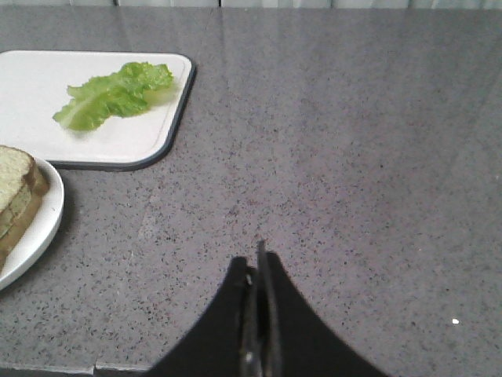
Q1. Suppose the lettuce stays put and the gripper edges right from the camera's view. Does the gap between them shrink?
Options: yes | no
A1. no

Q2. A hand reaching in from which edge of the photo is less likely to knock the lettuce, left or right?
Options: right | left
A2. right

